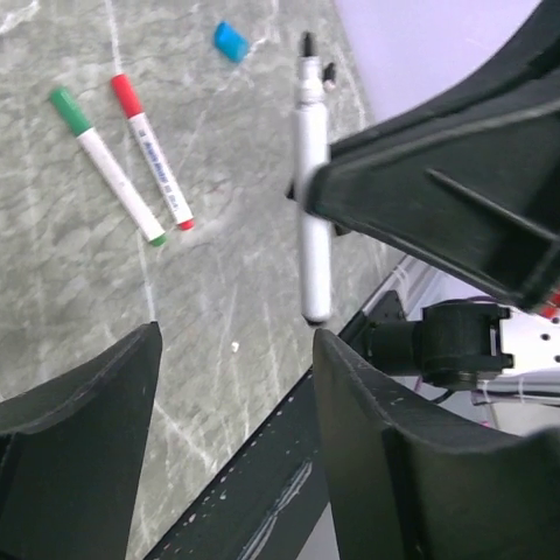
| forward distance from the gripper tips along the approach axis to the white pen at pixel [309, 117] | 0.021 m. |
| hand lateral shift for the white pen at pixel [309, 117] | Right 0.019 m. |
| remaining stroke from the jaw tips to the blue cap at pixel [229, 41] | 0.363 m. |
